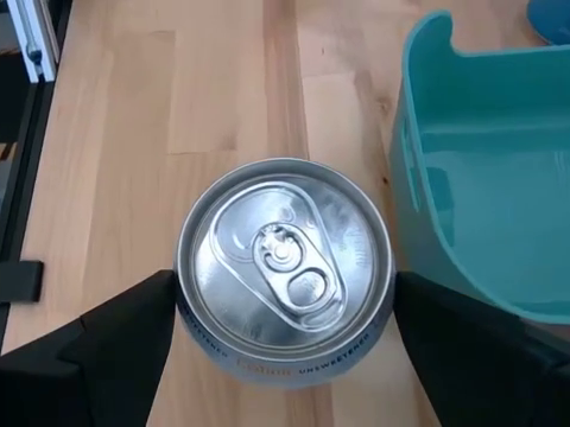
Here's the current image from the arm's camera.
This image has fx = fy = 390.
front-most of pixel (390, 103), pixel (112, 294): pixel (112, 294)
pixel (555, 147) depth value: 24.4 cm
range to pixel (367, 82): 27.0 cm
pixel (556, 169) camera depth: 24.0 cm
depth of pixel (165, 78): 27.4 cm
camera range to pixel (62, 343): 6.0 cm
